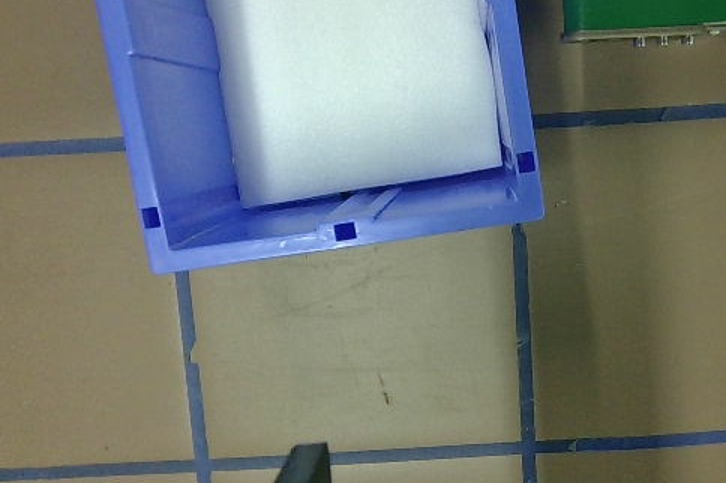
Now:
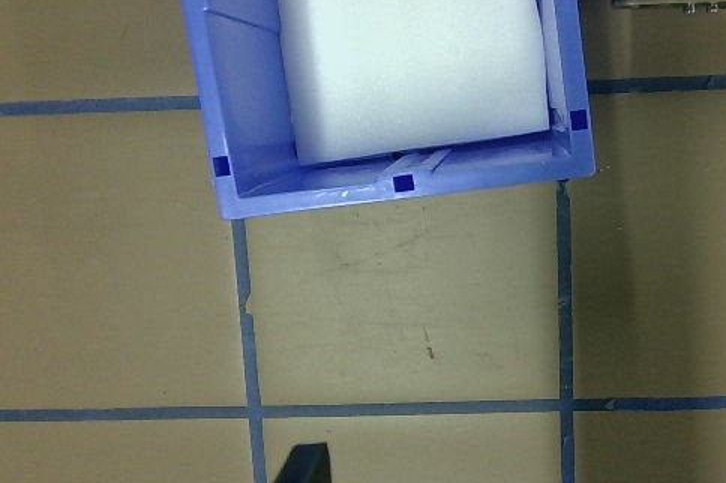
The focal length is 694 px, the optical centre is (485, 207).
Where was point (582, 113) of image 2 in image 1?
[529, 155]
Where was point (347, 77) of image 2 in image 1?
[290, 116]
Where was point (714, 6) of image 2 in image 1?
[665, 39]
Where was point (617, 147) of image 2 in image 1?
[572, 182]
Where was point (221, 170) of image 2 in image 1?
[150, 222]
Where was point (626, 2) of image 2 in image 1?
[574, 37]
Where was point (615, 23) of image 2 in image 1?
[566, 57]
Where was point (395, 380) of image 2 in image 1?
[350, 427]
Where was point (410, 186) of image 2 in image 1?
[352, 234]
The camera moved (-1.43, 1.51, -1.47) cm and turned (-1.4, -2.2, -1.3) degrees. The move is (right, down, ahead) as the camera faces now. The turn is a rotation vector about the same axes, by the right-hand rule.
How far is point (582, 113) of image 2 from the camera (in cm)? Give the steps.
In image 1: (529, 155)
Lens distortion: small
Without the rotation = (529, 155) rotated by (1.4, 2.2, 1.3) degrees = (557, 139)
Parallax in y = 139 - 113 = 26 px
Pixels from centre = 139 - 207 = -68 px
Depth = (focal length · move down - pixels from centre · move ahead) / parallax = (694 · 1.51 - (-68) · (-1.47)) / 26 = (1047.94 - 99.96) / 26 = 947.98 / 26 = 36.5 cm
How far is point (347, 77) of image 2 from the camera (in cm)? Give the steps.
In image 1: (290, 116)
Lens distortion: small
Without the rotation = (290, 116) rotated by (1.4, 2.2, 1.3) degrees = (320, 96)
Parallax in x = 320 - 347 = -27 px
Pixels from centre = 320 - 485 = -165 px
Depth = (focal length · move right - pixels from centre · move ahead) / parallax = (694 · (-1.43) - (-165) · (-1.47)) / (-27) = (-992.42 - 242.55) / (-27) = -1234.97 / (-27) = 45.7 cm
